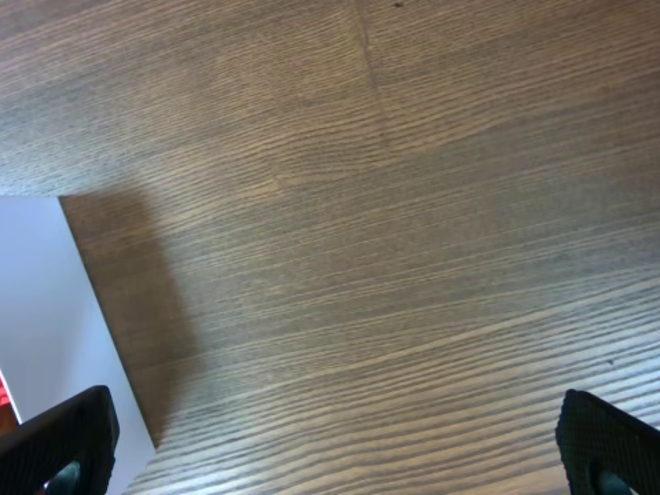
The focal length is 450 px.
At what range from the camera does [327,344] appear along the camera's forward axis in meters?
0.298

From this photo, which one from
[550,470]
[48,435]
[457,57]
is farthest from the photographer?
[550,470]

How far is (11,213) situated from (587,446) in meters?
0.294

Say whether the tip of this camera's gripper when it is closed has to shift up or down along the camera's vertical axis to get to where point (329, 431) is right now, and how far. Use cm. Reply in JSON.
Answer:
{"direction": "down", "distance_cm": 9.1}

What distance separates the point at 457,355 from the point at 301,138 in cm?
17.4

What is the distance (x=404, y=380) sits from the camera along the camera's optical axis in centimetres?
29.6

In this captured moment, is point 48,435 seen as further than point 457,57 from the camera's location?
No

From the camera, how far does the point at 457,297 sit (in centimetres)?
28.9

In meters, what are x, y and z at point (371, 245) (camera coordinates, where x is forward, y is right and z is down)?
(0.289, 0.027, -0.001)

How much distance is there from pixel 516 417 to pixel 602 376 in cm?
6.2

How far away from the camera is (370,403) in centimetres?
30.0

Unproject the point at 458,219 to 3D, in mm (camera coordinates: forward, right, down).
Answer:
(283, 82, -18)

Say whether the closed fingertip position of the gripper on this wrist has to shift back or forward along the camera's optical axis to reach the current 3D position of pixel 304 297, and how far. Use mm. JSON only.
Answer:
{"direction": "forward", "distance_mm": 201}

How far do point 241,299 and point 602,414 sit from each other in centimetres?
24.6

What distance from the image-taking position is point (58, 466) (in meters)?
0.077

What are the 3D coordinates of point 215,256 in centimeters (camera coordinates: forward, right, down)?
(29.8, -7.6, 0.6)

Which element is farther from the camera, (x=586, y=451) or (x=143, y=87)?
(x=143, y=87)

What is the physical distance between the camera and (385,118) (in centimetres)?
28.1

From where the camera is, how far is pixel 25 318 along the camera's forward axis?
0.241 meters

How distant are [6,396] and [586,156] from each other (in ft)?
1.198

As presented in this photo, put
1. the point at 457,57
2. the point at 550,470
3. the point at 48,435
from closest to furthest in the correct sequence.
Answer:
the point at 48,435 < the point at 457,57 < the point at 550,470

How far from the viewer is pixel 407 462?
0.991 feet

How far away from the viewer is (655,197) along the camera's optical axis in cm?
27.3

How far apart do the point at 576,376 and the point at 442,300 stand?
102 mm

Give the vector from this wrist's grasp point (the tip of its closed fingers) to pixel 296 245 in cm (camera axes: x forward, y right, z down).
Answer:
(19.8, -2.4, -3.6)

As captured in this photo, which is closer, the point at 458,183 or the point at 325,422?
the point at 458,183

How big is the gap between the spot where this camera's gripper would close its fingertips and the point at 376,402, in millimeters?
218
